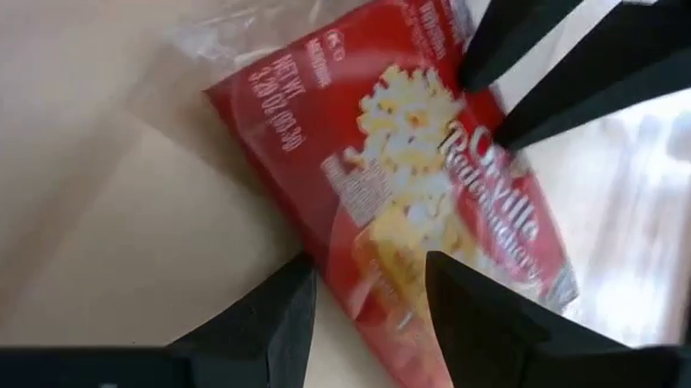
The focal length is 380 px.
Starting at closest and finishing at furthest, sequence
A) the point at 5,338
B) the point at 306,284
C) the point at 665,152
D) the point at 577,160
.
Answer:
the point at 5,338 → the point at 306,284 → the point at 577,160 → the point at 665,152

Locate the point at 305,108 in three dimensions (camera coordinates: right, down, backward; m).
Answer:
(-0.010, -0.021, -0.094)

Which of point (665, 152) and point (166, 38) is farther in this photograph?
point (665, 152)

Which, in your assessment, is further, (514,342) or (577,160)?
(577,160)

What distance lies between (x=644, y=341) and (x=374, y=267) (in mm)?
327

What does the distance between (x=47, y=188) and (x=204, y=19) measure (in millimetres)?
46

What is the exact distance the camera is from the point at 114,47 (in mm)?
72

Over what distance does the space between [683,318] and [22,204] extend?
527 mm

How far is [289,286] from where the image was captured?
7.9 cm

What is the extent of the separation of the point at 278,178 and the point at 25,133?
0.048 metres

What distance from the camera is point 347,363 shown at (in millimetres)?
111

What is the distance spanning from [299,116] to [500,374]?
70mm

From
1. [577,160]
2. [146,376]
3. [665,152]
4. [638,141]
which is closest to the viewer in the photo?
[146,376]

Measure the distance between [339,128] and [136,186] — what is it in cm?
5.0

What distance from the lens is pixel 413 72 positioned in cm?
11.6

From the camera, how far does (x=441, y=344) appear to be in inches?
3.69

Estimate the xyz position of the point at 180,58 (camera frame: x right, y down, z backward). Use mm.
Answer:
(-35, -29, -79)

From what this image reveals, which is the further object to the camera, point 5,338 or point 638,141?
point 638,141

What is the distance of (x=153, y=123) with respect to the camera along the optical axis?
0.251 feet

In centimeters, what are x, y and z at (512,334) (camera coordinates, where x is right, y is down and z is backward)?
(2.8, 2.4, -6.4)

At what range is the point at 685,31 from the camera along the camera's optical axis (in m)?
0.106

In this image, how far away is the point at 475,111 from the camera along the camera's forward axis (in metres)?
0.131

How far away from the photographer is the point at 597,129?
0.225m
